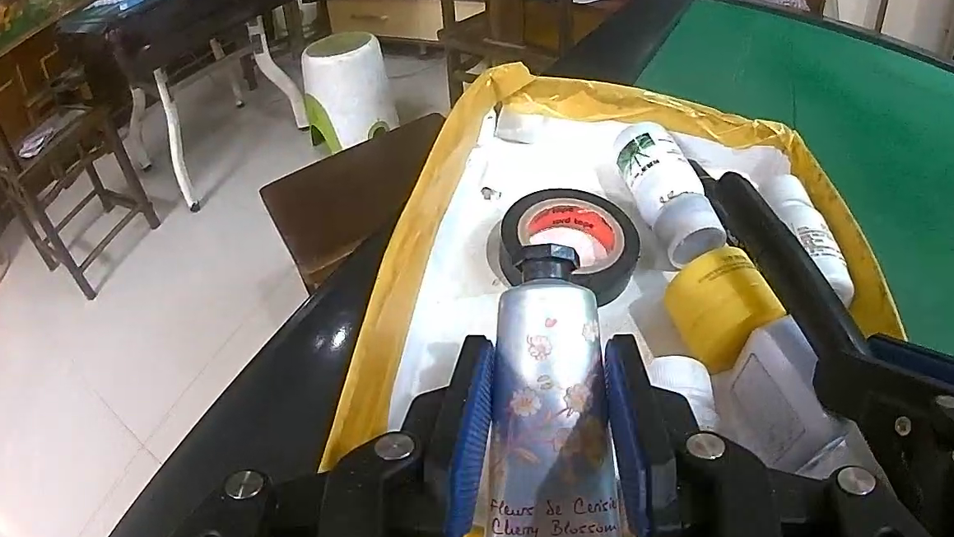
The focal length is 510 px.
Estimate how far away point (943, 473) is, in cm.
7.2
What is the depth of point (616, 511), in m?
0.094
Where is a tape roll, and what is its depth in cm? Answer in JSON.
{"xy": [588, 222], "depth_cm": 22.1}
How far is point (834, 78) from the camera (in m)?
0.423
